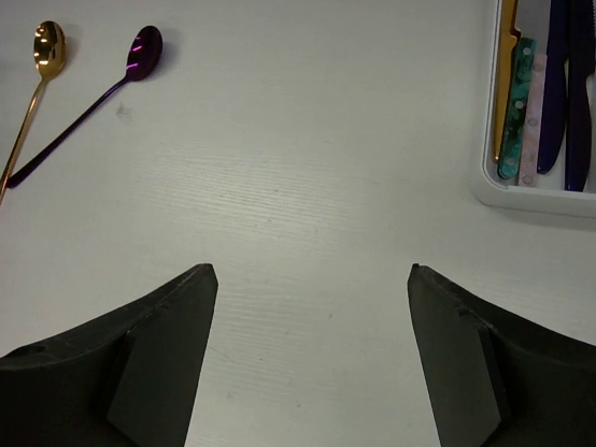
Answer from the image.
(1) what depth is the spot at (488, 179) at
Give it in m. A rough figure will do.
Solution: I'd say 0.28 m.
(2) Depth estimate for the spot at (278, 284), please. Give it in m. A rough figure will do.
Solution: Roughly 0.33 m from the viewpoint.
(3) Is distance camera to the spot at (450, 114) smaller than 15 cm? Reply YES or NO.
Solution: NO
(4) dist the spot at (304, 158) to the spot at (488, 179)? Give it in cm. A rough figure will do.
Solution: They're about 14 cm apart.
